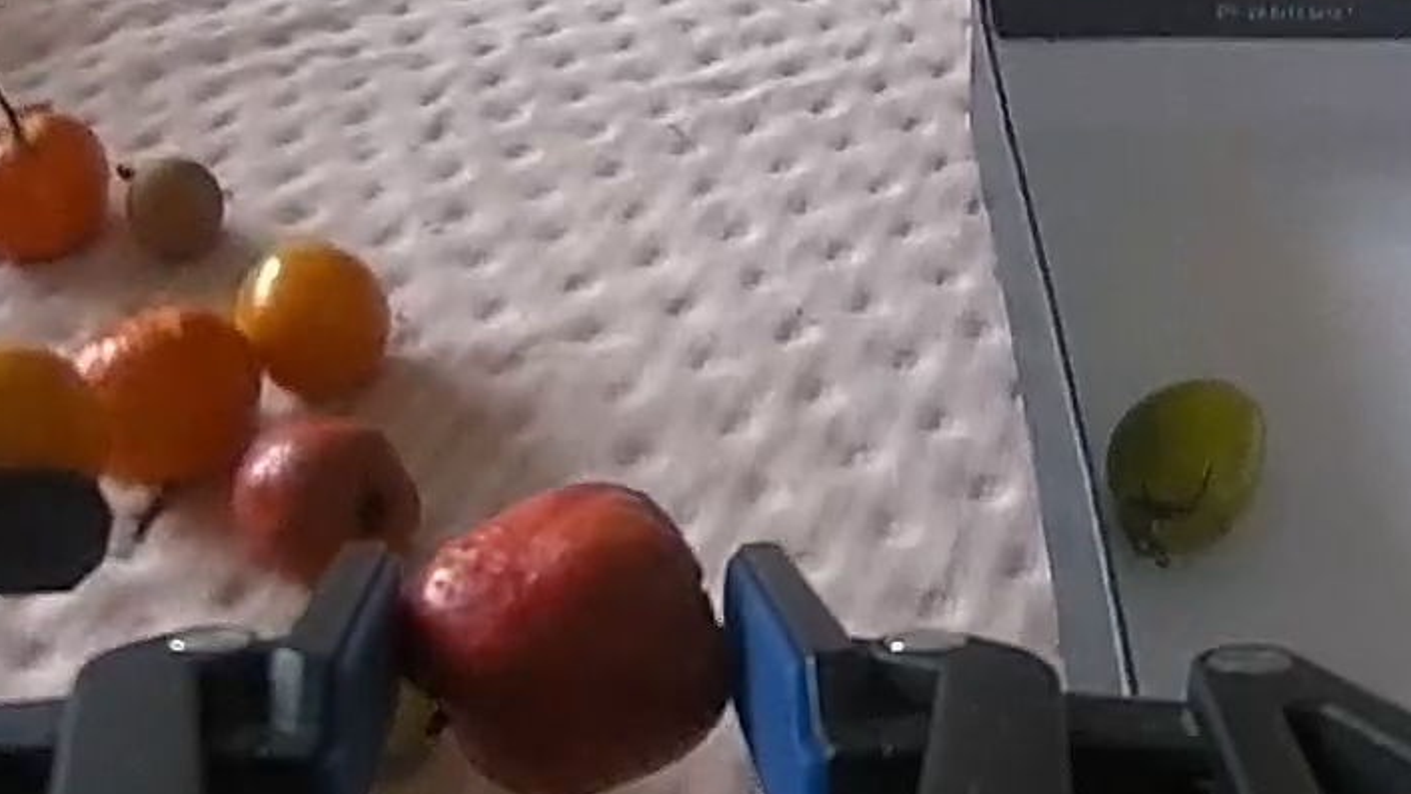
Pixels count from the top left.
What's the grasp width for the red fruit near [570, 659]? 1.1 inches
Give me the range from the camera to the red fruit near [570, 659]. 5.1 inches
